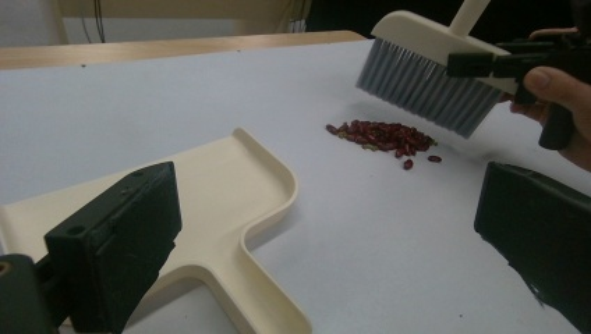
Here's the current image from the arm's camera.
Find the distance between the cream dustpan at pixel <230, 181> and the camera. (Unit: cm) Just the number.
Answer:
24
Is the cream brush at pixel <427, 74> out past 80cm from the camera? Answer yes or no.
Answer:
No
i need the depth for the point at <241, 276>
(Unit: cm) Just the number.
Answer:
18
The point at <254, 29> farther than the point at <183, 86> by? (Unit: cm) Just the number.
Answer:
135
